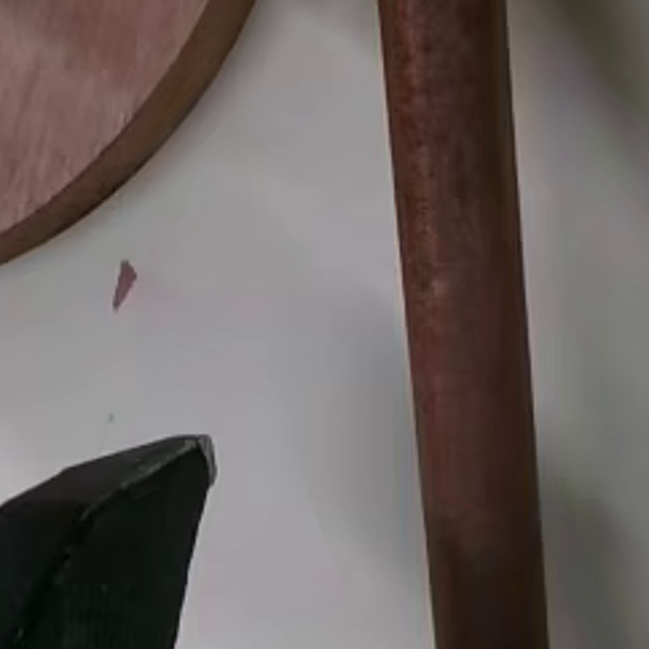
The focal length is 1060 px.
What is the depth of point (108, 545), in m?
0.077
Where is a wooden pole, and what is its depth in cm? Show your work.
Position in the image: (465, 532)
Edge pixels: (414, 412), (532, 404)
Size in the image = √((532 − 414)² + (412 − 404)²) = 118 px
Actual size ≈ 1.1 cm
Depth = focal length × actual size ÷ size in the image = 1060 × 1.1 ÷ 118 = 9.9 cm
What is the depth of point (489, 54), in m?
0.098
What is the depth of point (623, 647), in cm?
14.0
